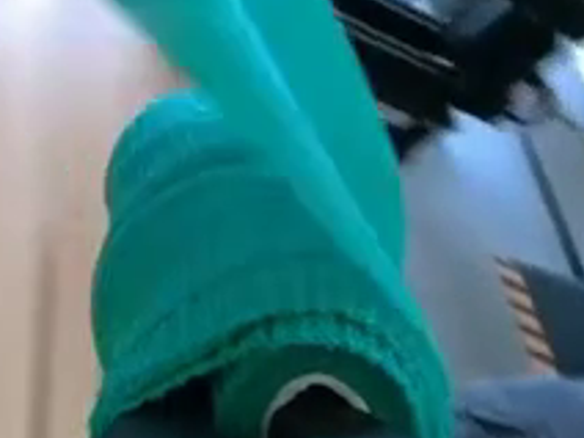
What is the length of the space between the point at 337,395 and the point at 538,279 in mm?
2290

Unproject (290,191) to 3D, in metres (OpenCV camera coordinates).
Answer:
(-0.001, -0.003, 0.107)

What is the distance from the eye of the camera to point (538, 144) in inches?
110.54

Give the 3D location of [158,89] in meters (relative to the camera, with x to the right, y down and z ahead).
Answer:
(-0.075, -0.072, 0.492)

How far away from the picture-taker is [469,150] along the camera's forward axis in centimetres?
252.7

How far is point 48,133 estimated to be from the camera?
1.376 feet

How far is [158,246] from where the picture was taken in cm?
10.5

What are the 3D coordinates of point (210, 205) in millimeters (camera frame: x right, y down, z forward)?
(-10, -2, 107)

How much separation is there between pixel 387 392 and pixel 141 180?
0.147 feet

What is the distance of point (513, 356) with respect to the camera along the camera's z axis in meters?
2.097

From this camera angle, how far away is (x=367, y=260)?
0.323 feet

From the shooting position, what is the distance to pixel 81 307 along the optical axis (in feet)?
1.243

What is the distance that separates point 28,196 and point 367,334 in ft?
1.066

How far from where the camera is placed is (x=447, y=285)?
2085mm

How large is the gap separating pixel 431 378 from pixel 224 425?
2.2 centimetres

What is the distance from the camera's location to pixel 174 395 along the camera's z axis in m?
0.086
